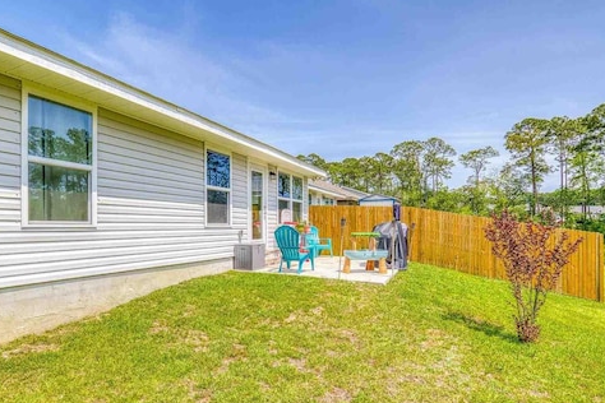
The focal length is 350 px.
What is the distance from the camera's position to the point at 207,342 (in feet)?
12.4

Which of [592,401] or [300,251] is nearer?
[592,401]

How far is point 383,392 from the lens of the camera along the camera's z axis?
3114mm

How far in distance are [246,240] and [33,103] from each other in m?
4.95

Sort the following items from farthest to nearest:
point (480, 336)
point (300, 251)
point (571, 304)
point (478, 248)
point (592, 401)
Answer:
point (478, 248) → point (571, 304) → point (300, 251) → point (480, 336) → point (592, 401)

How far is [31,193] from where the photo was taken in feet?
12.4

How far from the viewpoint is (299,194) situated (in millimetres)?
11055

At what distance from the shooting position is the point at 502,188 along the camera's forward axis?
3190 centimetres

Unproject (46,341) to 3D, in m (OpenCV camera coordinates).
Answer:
(-2.91, 1.59, 3.59)

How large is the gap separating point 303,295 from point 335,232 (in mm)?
6934

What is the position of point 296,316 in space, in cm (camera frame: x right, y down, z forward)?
(-9, 156, 461)

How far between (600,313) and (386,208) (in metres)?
5.61

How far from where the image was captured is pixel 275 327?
14.0 feet

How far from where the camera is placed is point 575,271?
1047 centimetres

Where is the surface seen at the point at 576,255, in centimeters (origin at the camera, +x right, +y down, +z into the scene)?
(760, 156, 1047)

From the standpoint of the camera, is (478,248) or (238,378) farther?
(478,248)

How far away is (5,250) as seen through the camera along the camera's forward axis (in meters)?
3.49

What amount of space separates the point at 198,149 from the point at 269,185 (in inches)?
113

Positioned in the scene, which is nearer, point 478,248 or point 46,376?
point 46,376

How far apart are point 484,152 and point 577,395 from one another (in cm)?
3280

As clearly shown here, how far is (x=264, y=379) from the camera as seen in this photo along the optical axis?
3.12m

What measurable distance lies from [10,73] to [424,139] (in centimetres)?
3569

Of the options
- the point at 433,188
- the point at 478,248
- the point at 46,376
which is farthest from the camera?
the point at 433,188
